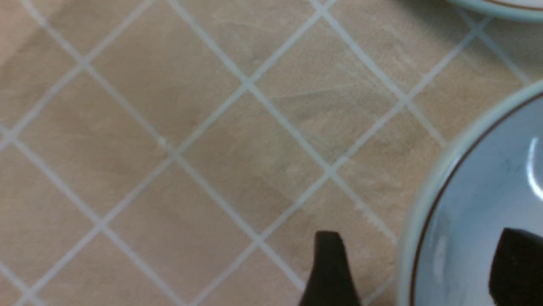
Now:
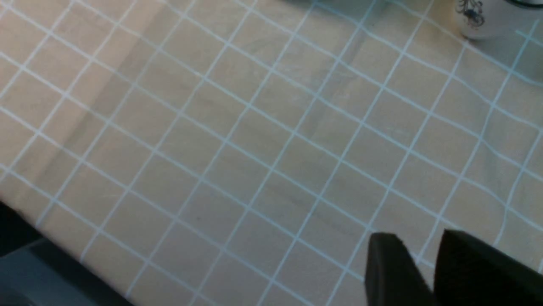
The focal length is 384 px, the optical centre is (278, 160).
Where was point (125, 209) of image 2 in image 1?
out of view
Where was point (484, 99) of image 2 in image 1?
out of view
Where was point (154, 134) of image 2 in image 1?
[44, 255]
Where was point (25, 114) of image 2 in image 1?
out of view
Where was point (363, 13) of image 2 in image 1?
out of view
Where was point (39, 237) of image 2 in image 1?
out of view
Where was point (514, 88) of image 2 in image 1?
out of view
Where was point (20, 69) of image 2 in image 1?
out of view
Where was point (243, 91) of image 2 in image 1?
[256, 203]
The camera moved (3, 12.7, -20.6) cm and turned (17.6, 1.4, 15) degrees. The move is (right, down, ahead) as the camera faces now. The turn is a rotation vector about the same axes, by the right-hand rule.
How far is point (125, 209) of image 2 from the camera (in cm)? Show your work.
In image 1: out of view, so can't triangulate
Depth by eye ≈ 32.2 cm
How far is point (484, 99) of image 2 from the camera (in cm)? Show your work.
In image 1: out of view, so can't triangulate
Depth by eye ≈ 35.4 cm
